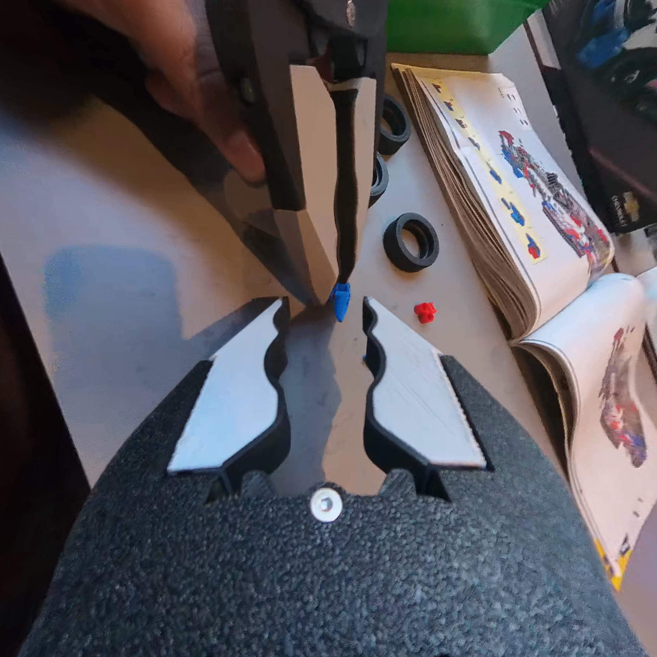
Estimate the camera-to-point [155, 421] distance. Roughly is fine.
7 centimeters.
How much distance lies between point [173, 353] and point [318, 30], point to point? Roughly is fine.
They're about 14 centimeters apart.
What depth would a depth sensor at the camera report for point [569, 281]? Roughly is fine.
I'd estimate 25 centimeters.
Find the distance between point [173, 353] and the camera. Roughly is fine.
Somewhere near 13 centimeters.
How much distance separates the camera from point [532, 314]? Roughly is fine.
Roughly 23 centimeters from the viewpoint.
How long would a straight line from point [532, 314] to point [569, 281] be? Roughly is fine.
About 7 centimeters.
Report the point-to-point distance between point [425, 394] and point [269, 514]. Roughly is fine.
Approximately 5 centimeters.
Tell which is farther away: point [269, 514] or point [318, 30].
It would be point [318, 30].
